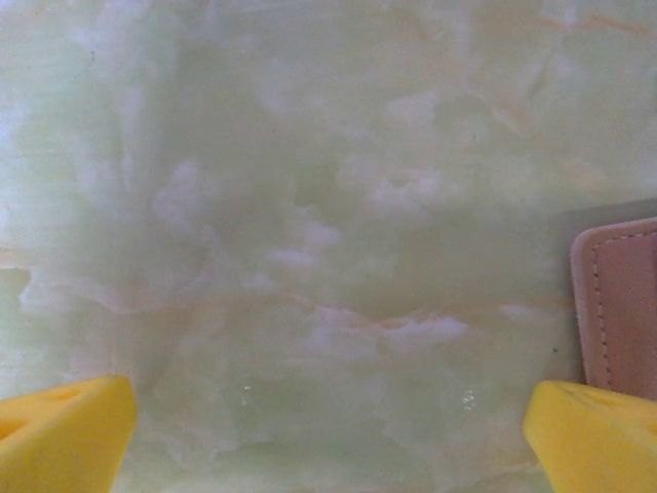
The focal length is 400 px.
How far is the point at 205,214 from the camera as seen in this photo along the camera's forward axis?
0.092 meters

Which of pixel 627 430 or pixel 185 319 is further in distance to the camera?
pixel 185 319

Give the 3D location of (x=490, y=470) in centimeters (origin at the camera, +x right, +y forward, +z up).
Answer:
(3.8, 9.4, -5.3)

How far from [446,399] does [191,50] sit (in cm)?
9.7

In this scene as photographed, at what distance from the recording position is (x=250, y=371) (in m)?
0.095

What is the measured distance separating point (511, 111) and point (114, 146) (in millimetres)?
88

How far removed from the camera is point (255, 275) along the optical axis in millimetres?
92

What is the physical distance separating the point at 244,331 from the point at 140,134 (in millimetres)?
51

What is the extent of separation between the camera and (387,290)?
0.299 feet

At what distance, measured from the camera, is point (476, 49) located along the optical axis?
0.085m

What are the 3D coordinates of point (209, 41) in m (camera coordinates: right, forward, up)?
(-0.026, 0.088, 0.045)

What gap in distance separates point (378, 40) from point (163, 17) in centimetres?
4.7

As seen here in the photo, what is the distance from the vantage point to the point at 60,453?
0.225 feet

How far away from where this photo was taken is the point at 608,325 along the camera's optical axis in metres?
0.088

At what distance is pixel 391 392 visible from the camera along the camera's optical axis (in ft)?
0.306

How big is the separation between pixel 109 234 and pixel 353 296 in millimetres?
59

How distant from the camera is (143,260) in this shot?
0.094 metres

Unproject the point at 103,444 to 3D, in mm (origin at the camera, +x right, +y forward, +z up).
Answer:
(-46, 82, -40)

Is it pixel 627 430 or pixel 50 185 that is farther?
pixel 50 185

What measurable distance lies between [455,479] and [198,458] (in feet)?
0.203
